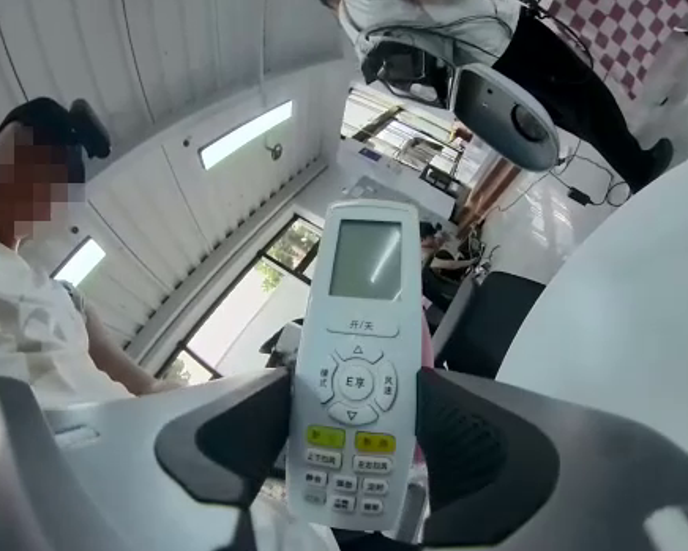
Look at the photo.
(1) Please report the distance between the lens and point (x=138, y=264). Measure in metres. Just the number.
Solution: 2.06
(2) I'd like the distance from the camera to the remote control located at (x=354, y=360). Measure in metres. Just the number.
Solution: 0.09
(3) Work out how far point (x=180, y=284) is from the camera's viewpoint. Measure in metres. Just the number.
Solution: 2.81
